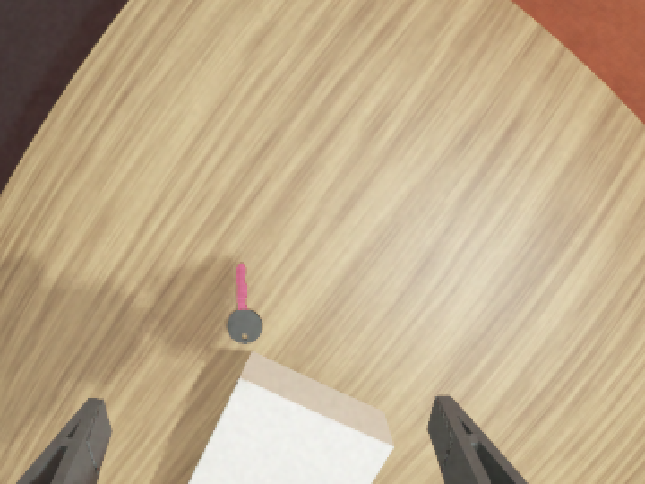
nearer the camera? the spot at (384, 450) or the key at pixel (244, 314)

the spot at (384, 450)

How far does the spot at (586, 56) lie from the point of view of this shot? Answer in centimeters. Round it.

67 cm

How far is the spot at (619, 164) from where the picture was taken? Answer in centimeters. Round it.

33 cm

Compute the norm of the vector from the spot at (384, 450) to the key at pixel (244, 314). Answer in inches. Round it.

5 in

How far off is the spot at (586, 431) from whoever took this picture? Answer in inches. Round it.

14 in

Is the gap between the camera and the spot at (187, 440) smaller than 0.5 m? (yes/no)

yes

